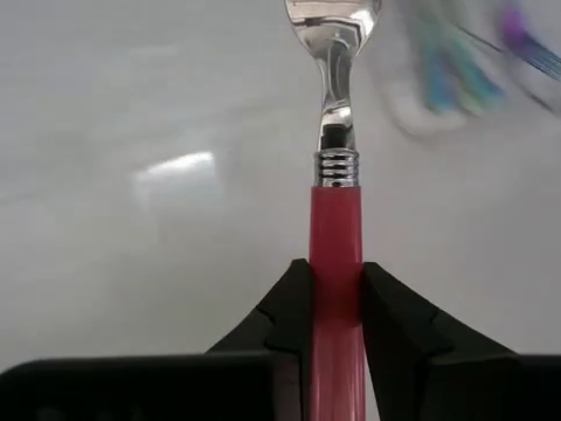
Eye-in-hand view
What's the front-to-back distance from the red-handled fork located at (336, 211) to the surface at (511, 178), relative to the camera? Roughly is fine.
0.19 m

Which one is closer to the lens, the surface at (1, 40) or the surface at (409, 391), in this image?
the surface at (409, 391)

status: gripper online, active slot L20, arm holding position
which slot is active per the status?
The active slot is L20.

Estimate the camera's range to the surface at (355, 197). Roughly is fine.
0.10 m

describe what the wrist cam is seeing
A black gripper holds a utensil with a red handle and a shiny metal head above a pale, glossy surface, with blurry colorful items at the upper right.

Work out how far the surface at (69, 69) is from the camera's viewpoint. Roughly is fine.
0.22 m

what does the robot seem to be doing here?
picking up or moving a utensil

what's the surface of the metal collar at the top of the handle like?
It's ridged, with shiny rings running around it.

